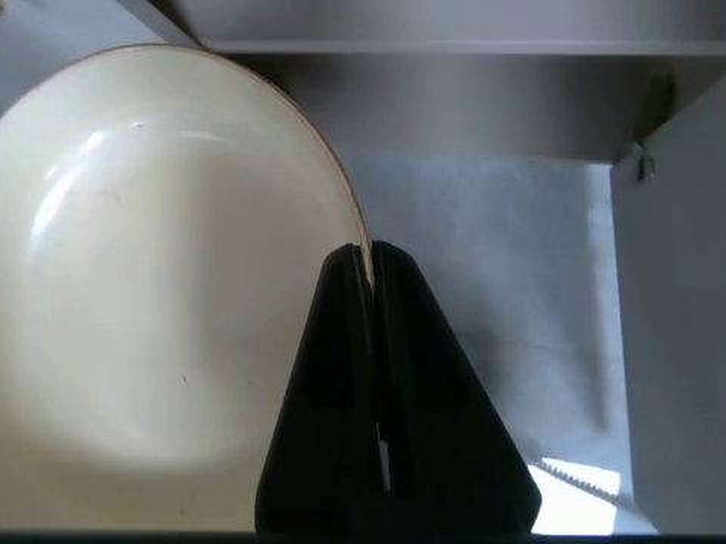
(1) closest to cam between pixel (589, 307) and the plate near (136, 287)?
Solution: plate near (136, 287)
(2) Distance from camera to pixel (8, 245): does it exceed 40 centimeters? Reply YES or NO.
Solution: NO
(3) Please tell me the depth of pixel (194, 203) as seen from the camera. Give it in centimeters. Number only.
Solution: 17.1
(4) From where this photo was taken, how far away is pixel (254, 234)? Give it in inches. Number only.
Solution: 6.6
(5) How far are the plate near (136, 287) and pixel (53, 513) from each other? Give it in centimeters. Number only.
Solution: 7.6
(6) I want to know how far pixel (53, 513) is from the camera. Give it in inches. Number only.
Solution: 5.7
